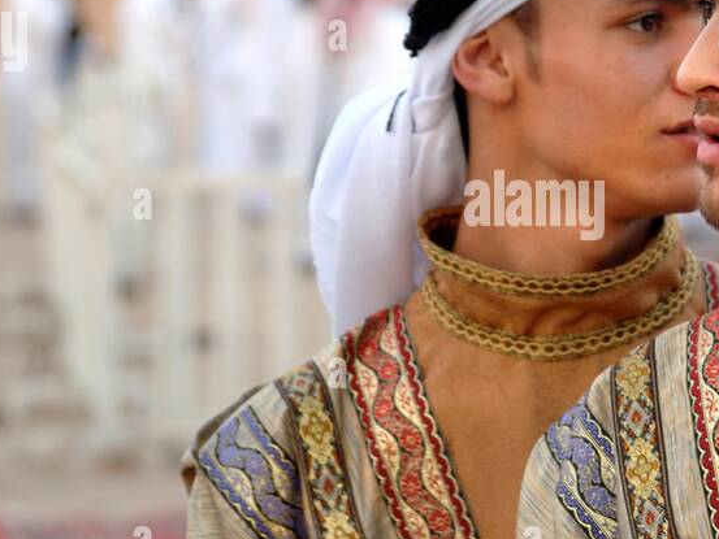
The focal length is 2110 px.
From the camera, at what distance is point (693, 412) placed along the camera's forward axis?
218 centimetres

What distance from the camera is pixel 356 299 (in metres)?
2.81

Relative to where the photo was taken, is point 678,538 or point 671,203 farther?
point 671,203

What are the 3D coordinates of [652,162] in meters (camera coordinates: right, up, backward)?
(0.36, 0.13, -2.55)

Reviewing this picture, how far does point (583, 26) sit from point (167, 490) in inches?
215

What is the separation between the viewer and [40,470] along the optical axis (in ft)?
27.1

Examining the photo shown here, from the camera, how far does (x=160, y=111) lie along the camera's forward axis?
12.4m

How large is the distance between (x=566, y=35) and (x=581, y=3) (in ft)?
0.15

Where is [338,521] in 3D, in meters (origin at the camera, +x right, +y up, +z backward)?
(-0.02, -0.30, -2.51)

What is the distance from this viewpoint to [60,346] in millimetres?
10977

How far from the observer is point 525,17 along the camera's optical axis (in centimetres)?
264

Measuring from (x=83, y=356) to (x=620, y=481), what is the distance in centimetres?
692

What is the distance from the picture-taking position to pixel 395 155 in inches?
109

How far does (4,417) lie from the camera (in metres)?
9.17

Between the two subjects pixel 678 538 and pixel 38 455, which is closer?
pixel 678 538

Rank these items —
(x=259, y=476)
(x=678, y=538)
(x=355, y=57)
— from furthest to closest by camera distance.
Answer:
(x=355, y=57) > (x=259, y=476) > (x=678, y=538)

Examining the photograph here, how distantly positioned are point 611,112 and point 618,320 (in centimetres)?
26

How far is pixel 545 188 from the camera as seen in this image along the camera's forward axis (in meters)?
2.66

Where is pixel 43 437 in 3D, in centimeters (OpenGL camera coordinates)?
(-124, -66, -844)

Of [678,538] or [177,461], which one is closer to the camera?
[678,538]

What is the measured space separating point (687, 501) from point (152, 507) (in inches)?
221

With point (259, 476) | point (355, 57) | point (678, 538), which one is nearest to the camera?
point (678, 538)

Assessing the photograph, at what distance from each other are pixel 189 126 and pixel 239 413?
15.2m
